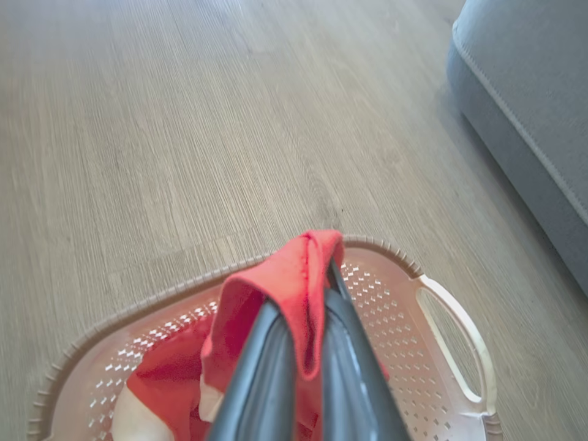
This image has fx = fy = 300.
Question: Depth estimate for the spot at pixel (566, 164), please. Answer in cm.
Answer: 33.8 centimetres

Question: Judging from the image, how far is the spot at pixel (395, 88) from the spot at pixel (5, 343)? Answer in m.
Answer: 0.651 metres

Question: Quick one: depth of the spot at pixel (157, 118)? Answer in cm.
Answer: 44.8 centimetres

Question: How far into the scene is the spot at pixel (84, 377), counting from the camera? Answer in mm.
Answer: 205 millimetres

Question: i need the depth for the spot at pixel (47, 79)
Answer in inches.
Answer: 17.7 inches

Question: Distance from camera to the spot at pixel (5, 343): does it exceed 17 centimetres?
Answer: yes

